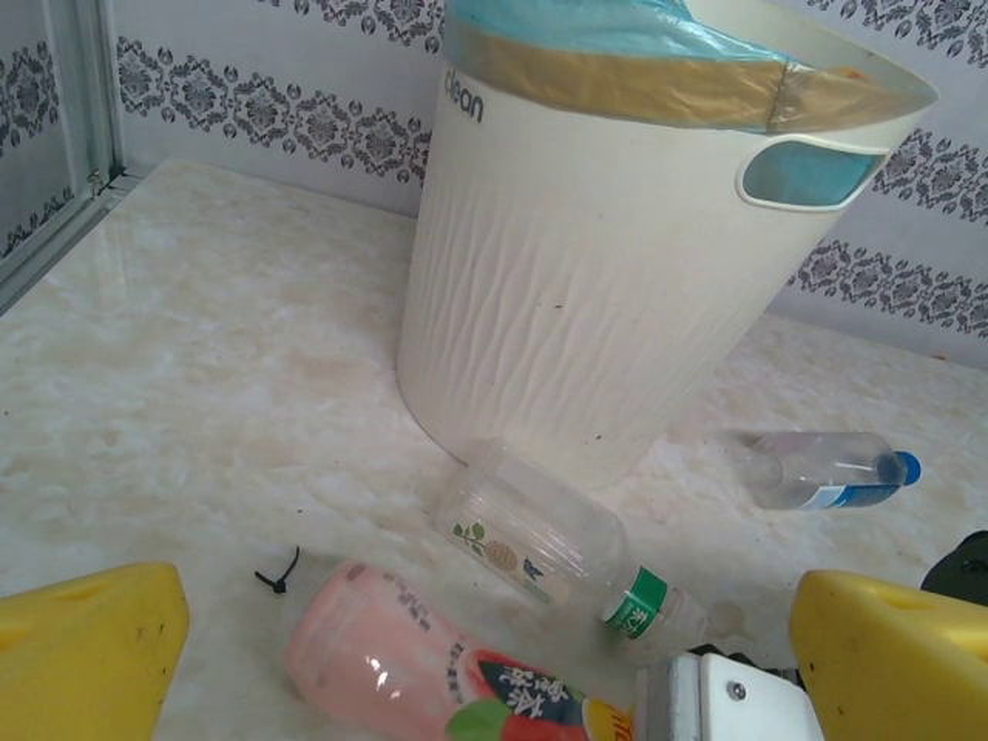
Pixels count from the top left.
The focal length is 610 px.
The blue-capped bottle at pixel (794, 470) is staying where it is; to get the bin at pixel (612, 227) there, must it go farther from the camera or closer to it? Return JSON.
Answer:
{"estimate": "farther"}
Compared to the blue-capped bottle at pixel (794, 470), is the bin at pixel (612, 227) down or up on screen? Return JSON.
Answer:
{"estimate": "up"}
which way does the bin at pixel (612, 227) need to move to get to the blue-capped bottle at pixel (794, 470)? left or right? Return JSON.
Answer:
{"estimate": "right"}
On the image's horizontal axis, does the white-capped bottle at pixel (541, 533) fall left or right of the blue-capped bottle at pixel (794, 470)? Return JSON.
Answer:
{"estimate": "left"}
